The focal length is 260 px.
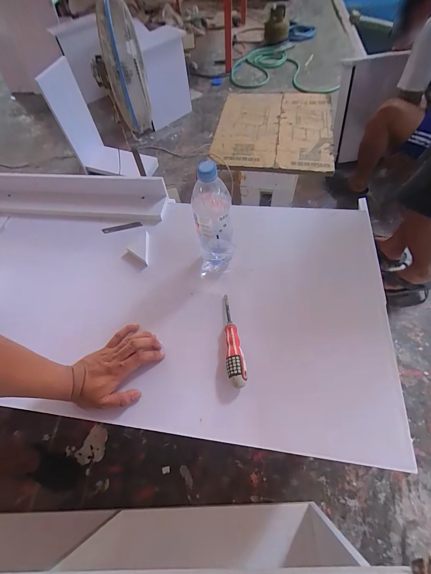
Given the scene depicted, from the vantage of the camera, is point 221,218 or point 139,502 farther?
point 139,502

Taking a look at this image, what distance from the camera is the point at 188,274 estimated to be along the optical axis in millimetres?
616

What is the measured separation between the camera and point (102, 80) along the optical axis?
110.0 centimetres

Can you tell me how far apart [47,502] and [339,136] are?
2510mm

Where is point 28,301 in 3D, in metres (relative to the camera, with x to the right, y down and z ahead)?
(-0.460, 0.036, 0.650)

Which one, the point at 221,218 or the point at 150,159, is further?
the point at 150,159

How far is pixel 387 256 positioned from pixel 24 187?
1.631 m

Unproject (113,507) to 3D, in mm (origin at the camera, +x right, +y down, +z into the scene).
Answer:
(-387, 839, 1003)

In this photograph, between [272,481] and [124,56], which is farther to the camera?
[124,56]

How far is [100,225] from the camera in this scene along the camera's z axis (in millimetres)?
706

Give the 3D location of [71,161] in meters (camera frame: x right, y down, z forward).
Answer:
(-1.237, -1.086, 2.270)

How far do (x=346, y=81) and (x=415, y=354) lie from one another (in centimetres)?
160.4

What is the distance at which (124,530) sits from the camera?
36.07 inches

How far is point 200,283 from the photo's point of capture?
0.594 meters

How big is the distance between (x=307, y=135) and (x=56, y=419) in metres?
1.894

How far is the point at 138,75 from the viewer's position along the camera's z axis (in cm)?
134.0

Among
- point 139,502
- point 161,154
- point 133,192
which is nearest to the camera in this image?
point 133,192

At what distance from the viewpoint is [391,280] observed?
129.4cm

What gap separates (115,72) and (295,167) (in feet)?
2.872

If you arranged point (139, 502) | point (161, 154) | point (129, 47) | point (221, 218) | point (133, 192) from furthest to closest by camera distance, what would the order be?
point (161, 154) → point (129, 47) → point (139, 502) → point (133, 192) → point (221, 218)

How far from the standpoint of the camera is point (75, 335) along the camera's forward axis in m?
0.665

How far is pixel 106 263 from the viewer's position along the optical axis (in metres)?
0.662

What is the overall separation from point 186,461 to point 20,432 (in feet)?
2.440
